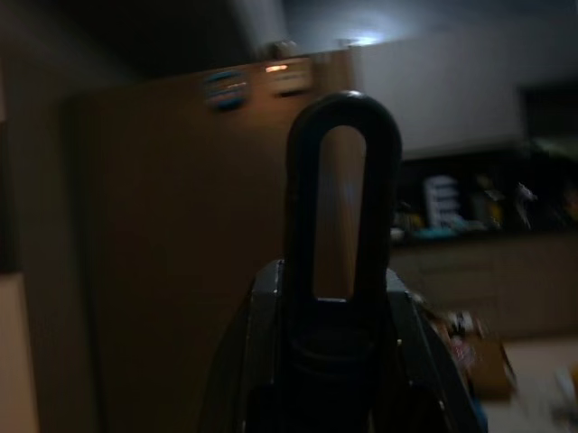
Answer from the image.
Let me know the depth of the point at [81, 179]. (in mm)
I'd estimate 813 mm.
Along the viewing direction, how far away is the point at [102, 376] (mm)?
The point at [102, 376] sits about 780 mm away.
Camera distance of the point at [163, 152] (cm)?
About 78.8 cm.
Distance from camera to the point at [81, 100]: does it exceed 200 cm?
no
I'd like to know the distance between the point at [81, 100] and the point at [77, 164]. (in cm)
That's roughly 14.9 cm.
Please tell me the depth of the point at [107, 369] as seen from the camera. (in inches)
Around 30.6 in.
